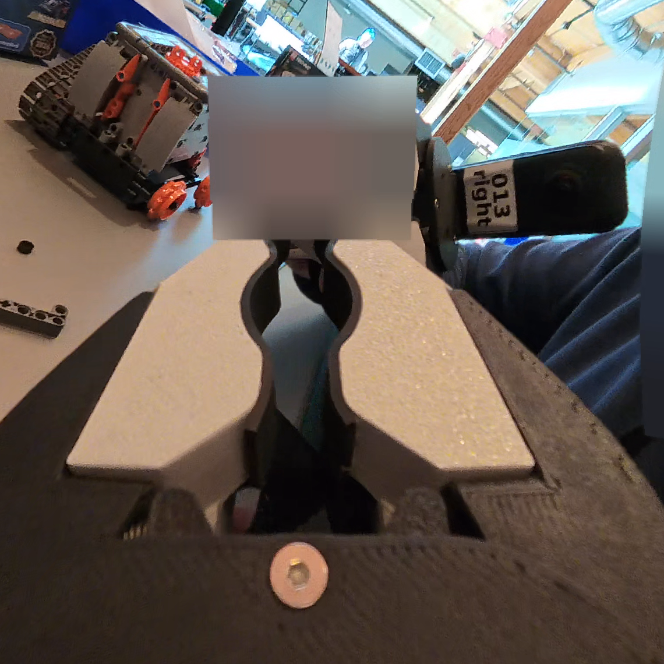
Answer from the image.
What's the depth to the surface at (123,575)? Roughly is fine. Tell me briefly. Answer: Roughly 2 inches.
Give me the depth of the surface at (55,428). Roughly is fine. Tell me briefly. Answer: 3 inches, roughly.
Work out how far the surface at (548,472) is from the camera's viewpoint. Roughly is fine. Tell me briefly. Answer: Somewhere near 3 inches.
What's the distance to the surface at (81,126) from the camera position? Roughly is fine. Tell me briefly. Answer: About 13 inches.
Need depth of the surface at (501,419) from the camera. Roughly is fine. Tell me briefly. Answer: Looks like 3 inches.
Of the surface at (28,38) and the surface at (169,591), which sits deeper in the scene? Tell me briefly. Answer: The surface at (28,38).
